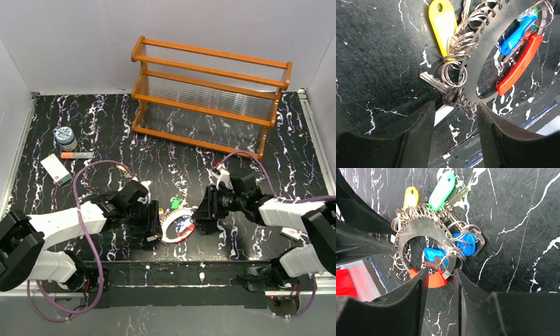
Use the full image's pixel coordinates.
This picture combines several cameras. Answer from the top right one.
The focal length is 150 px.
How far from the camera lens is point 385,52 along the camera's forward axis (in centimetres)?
11.0

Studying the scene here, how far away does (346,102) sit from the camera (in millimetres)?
114

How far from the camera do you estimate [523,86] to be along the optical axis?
21.4 cm

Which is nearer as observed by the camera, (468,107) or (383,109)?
(383,109)

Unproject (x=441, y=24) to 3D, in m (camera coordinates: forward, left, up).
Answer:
(0.112, 0.005, 0.044)

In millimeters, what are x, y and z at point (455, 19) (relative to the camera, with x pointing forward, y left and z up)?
(118, -6, 51)

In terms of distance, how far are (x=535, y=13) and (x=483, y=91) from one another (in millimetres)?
97

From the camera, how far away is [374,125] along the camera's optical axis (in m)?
0.13

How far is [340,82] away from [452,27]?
0.292ft

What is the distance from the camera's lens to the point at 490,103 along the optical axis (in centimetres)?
19.5

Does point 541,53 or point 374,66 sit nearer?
point 374,66

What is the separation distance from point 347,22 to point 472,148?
0.22 m

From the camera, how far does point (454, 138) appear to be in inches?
7.63

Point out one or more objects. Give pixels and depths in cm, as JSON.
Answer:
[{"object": "yellow cover", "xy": [443, 23], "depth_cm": 11.3}, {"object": "keys", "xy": [432, 81], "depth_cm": 13.7}]

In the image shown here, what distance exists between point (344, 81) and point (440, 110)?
0.09 metres

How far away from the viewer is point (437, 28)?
0.11 m

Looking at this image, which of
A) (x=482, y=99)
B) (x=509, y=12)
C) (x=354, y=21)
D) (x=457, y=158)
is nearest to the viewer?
(x=354, y=21)

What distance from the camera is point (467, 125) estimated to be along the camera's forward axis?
7.62 inches
